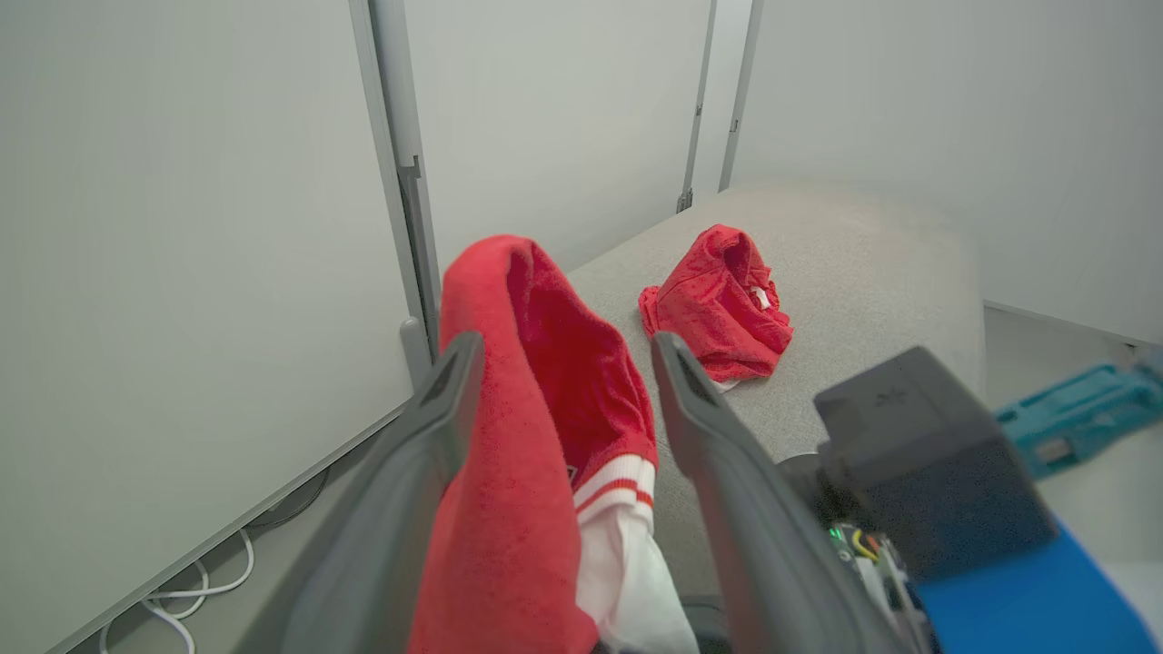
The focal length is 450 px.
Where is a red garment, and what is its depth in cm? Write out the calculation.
Position in the image: (704, 305)
Edges: (677, 265), (775, 365)
Span in the image = √((775 - 677)² + (365 - 265)²) = 140 px
Physical span ≈ 13.6 cm
Distance from the camera = focal length × physical span / span in the image = 450 × 13.6 / 140 = 43.7 cm
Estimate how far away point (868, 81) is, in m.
1.10
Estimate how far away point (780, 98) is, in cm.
125.1
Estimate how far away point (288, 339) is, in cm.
59.9
